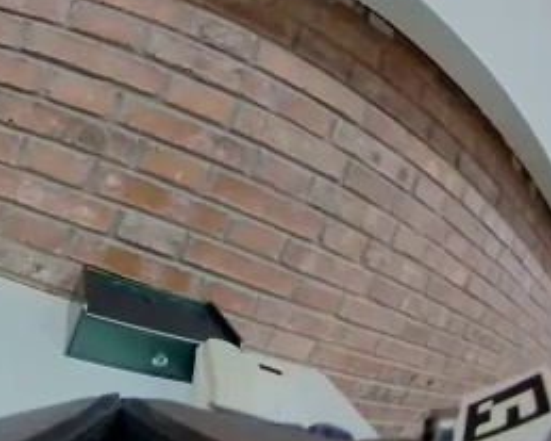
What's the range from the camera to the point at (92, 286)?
40.0 centimeters.
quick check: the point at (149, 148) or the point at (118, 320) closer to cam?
The point at (118, 320).
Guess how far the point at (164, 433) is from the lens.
7.5 centimeters.
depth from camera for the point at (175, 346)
39.4 centimeters.
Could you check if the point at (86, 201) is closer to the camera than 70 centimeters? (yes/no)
Yes.
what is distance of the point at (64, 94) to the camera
39.7 centimeters.
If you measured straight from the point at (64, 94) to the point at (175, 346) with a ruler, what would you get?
40.9 centimeters.
